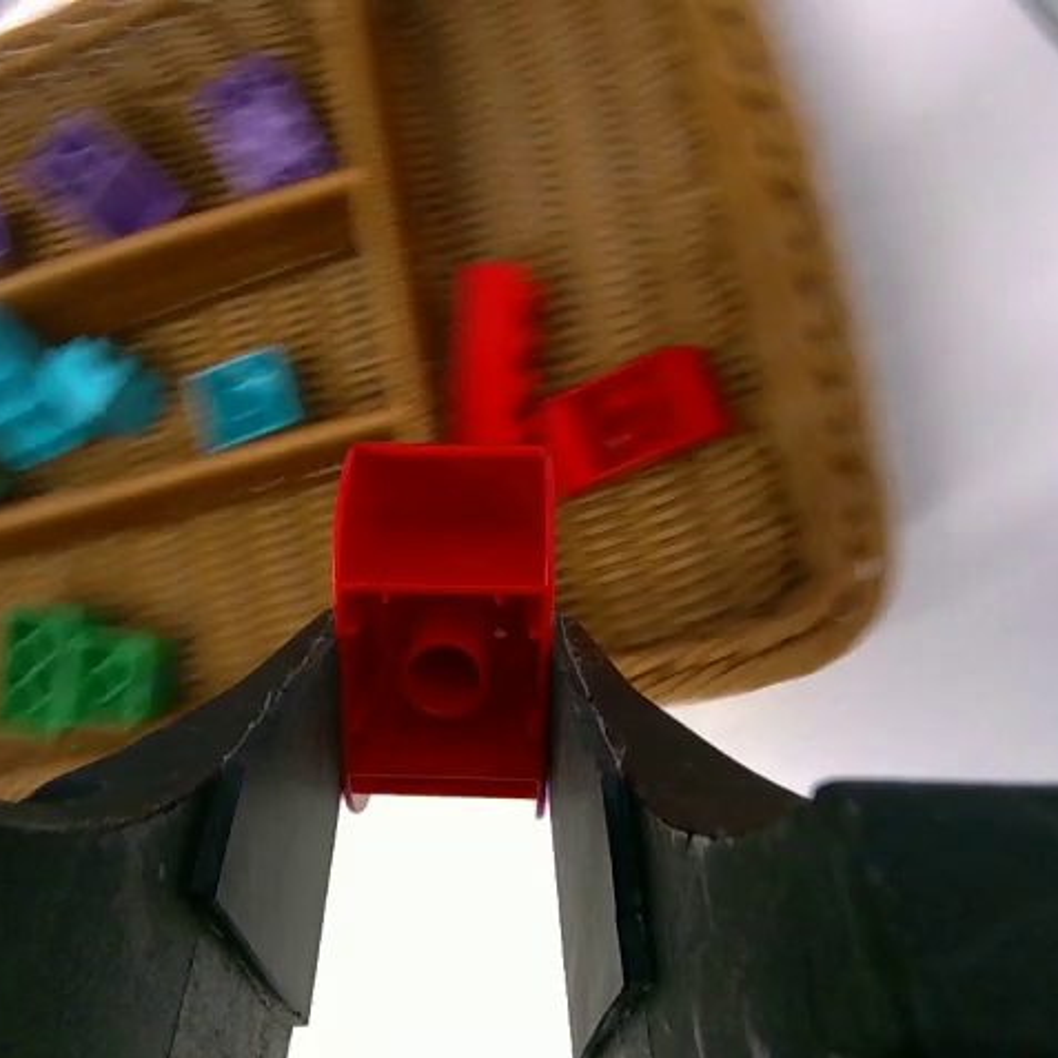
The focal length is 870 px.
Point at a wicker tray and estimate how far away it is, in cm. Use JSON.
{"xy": [546, 134], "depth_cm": 32.5}
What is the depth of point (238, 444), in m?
0.321
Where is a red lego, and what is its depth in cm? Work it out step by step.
Location: (444, 526)
Edges: (440, 794), (446, 446)
Apparent size = sqrt((446 - 440)^2 + (794 - 446)^2) = 348 px
Physical size: about 5.5 cm
Depth = focal length * physical size / apparent size = 870 * 5.5 / 348 = 13.8 cm
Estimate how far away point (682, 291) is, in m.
0.305
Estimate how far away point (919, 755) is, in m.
0.277
